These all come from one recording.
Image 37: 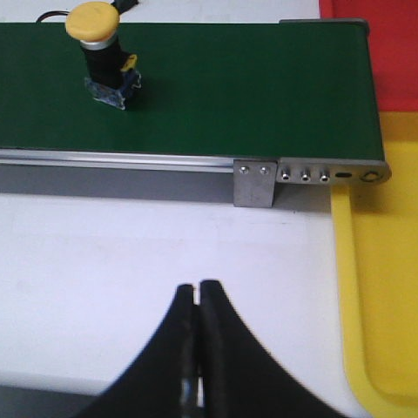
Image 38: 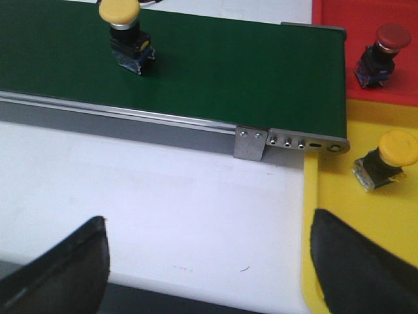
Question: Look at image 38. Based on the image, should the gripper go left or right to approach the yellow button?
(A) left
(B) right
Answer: B

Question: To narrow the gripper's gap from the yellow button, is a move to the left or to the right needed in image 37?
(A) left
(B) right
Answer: A

